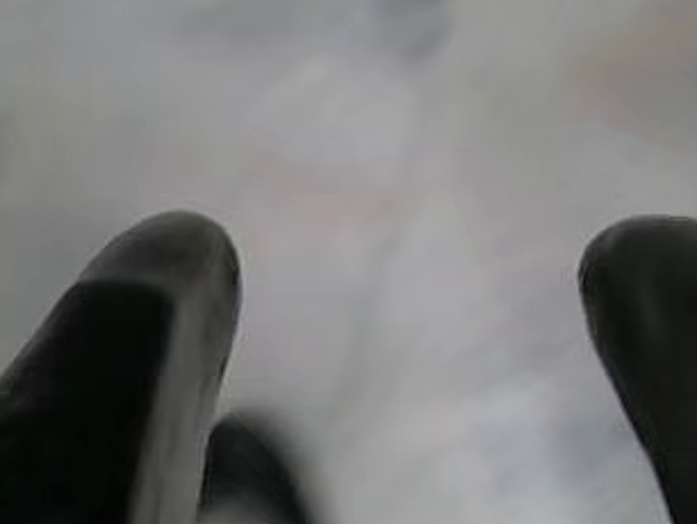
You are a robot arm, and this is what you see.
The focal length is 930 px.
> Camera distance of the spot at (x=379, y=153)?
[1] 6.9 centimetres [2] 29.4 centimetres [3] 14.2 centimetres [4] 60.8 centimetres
4
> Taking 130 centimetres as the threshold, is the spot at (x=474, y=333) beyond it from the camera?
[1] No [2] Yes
1
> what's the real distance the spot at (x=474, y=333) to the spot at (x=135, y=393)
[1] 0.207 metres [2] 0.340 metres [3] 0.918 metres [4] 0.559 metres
4
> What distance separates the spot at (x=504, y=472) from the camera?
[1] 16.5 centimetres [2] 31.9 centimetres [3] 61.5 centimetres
3
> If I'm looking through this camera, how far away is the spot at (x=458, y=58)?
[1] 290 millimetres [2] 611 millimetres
2
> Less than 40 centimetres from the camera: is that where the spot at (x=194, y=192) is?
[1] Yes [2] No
2
